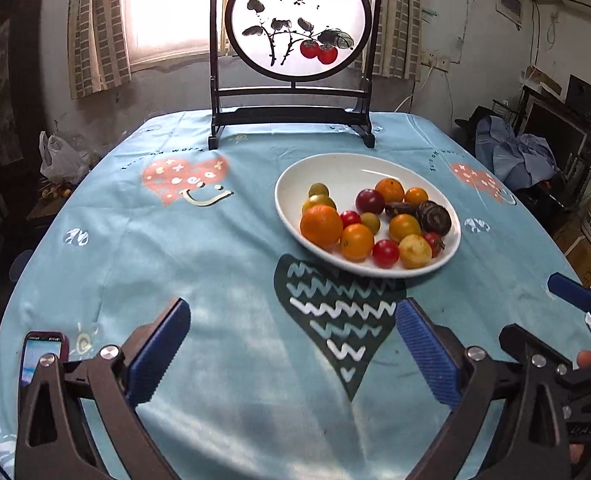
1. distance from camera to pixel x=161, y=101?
Roughly 96 cm.
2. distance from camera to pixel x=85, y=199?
Roughly 32 cm.
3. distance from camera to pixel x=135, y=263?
Roughly 26 cm.
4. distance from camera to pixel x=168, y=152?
Roughly 45 cm.
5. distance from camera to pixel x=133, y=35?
Roughly 71 cm.
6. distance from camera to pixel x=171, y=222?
Roughly 31 cm.
